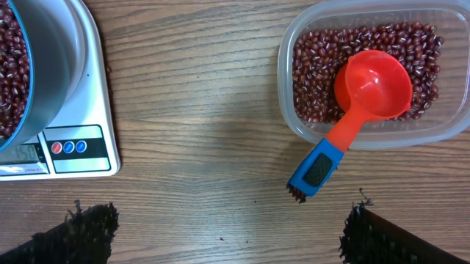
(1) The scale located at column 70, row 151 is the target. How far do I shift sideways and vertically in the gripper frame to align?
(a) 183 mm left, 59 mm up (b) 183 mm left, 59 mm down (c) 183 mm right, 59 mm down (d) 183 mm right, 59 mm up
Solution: b
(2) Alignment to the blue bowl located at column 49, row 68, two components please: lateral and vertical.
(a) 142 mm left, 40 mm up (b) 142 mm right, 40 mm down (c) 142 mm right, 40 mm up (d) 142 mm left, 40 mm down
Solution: a
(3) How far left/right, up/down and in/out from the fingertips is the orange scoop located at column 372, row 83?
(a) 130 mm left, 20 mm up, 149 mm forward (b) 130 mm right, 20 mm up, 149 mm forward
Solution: b
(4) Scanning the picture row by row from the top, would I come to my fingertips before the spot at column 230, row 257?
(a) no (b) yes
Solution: b
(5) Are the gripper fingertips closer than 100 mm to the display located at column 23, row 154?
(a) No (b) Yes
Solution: a
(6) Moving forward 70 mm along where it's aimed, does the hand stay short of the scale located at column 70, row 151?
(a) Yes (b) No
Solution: a
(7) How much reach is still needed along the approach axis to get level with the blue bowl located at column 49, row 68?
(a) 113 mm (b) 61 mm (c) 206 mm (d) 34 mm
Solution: a
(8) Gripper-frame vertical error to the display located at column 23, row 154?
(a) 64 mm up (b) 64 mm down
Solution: b
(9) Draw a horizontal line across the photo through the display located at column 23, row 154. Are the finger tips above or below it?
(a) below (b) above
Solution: a
